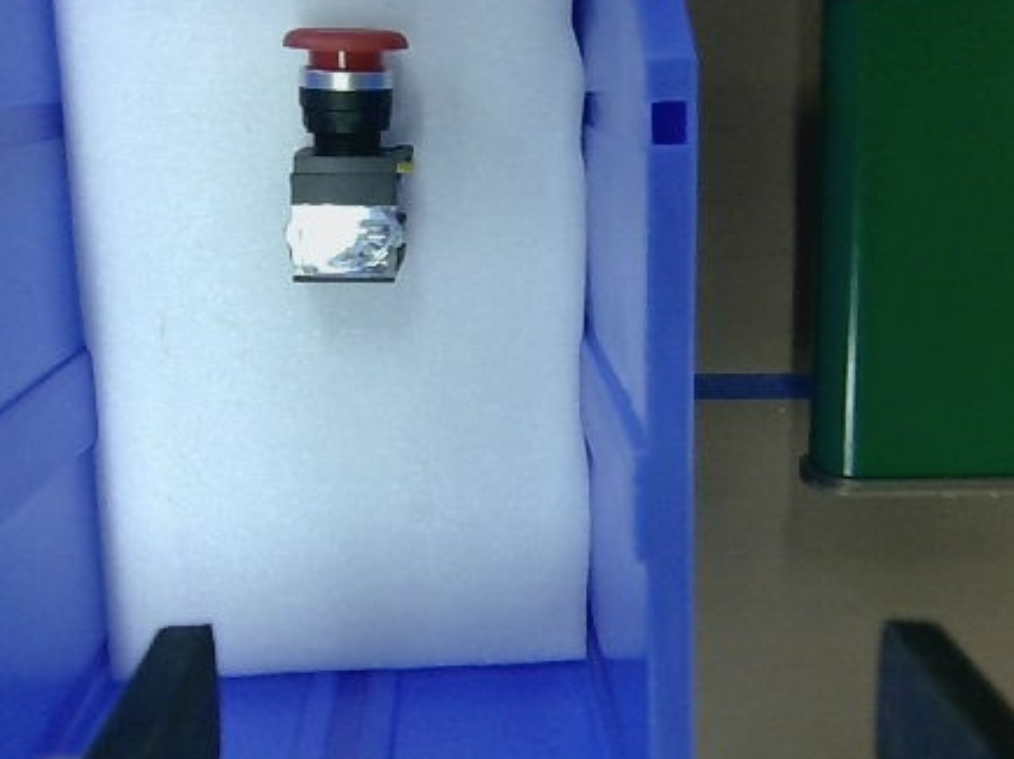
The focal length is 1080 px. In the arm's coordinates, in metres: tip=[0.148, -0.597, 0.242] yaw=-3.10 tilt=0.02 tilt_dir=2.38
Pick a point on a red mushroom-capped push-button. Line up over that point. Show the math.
Red mushroom-capped push-button: pixel (339, 47)
Where the gripper would land: (504, 344)
Offset right in the picture ≈ -0.049 m
Offset up in the picture ≈ 0.099 m
Picture right, in the arm's axes = (cos(yaw), sin(yaw)) = (cos(-3.10), sin(-3.10)) = (-0.999, -0.042)
Picture up, in the arm's axes = (-sin(yaw), cos(yaw)) = (0.042, -0.999)
Move = offset right × picture right + offset up × picture up = -0.049 × (-0.999, -0.042) + 0.099 × (0.042, -0.999) = (0.053, -0.097) m
New position = tip + move = (0.148, -0.597) + (0.053, -0.097) = (0.201, -0.694) m
Distance to move = √(0.053² + (-0.097)²) = 0.111 m
Lined up to begin with (within 0.02 m)? 0.111 ≥ 0.02, so no
